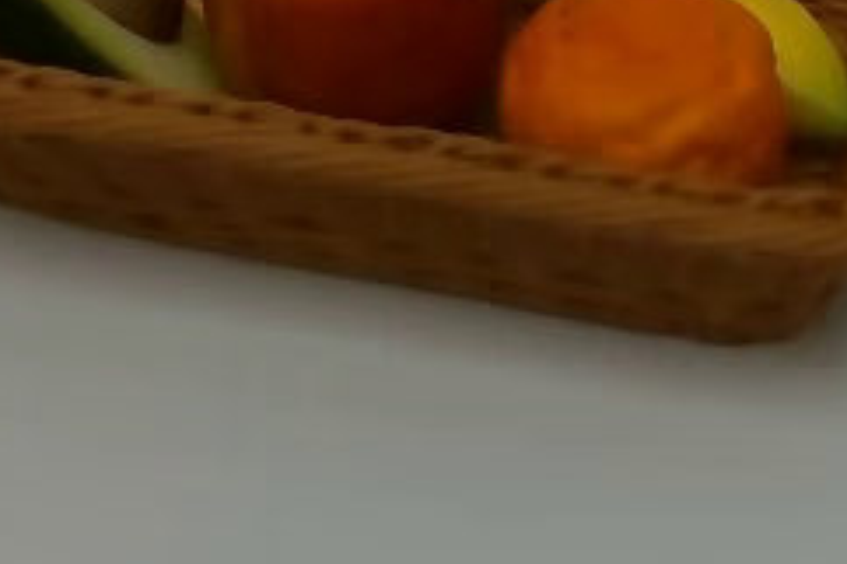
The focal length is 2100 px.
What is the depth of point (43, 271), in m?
0.567
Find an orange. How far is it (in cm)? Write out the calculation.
Location: (645, 71)
Endpoints: (510, 50), (783, 92)
Size in pixels = √((783 - 510)² + (92 - 50)²) = 276 px
Actual size ≈ 7.0 cm
Depth = focal length × actual size / size in pixels = 2100 × 7.0 / 276 = 53.3 cm
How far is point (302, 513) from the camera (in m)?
0.512
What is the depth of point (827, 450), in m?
0.537
